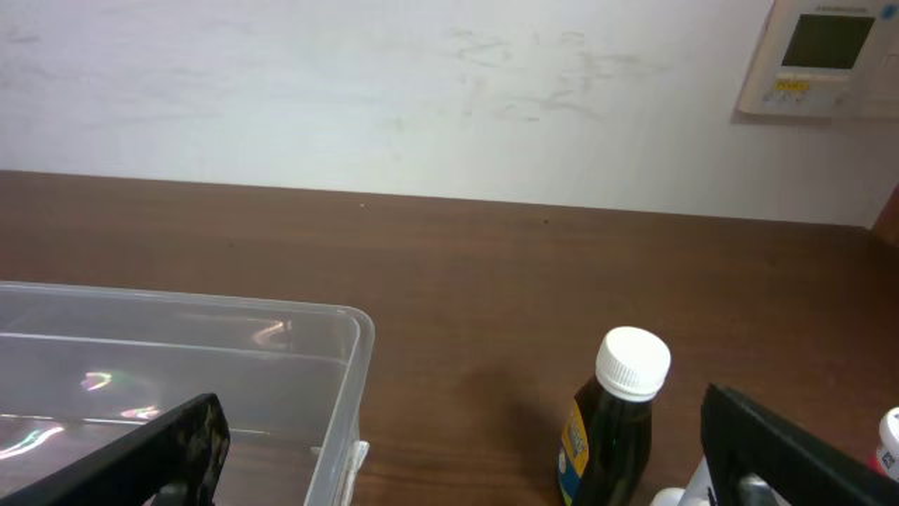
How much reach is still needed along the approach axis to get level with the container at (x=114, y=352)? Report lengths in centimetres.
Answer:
13.5
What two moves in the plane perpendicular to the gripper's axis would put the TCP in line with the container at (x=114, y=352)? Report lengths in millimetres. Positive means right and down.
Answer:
(-188, 87)
